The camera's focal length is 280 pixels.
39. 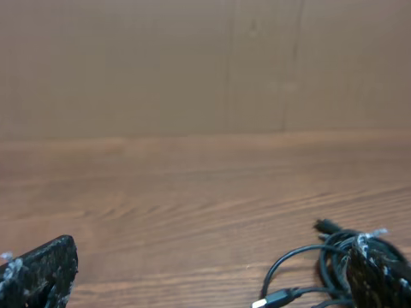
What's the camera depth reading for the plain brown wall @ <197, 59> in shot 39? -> 56.2 centimetres
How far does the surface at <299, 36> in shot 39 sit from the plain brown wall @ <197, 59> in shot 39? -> 21.9 centimetres
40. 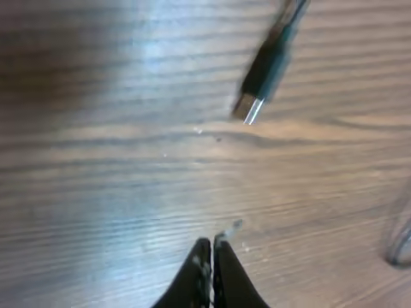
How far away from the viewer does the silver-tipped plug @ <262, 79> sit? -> 14.1 centimetres
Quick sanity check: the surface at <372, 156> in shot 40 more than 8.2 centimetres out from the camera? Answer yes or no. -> yes
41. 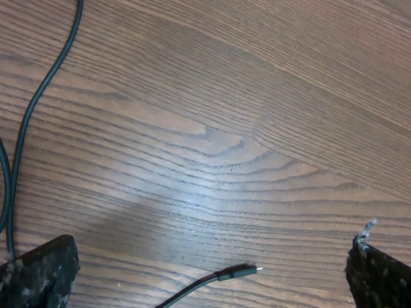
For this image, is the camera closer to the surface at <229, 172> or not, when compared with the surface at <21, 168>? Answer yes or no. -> no
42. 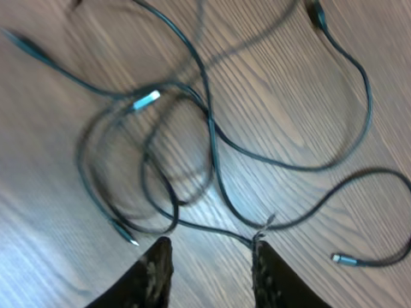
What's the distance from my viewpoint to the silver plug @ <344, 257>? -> 33.1 centimetres
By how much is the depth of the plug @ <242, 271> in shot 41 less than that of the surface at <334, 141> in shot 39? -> 37.2 centimetres
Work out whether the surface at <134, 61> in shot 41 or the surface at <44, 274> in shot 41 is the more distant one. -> the surface at <134, 61> in shot 41
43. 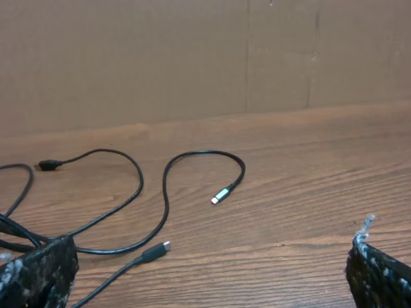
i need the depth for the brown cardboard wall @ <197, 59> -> 56.0 centimetres
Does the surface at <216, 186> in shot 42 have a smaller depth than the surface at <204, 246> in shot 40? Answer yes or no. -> no
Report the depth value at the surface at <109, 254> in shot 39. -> 32.3 centimetres
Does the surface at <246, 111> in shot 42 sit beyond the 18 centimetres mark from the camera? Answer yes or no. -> yes
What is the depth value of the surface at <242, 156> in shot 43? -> 46.4 centimetres
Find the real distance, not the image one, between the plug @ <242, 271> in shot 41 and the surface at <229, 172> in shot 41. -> 8.8 centimetres
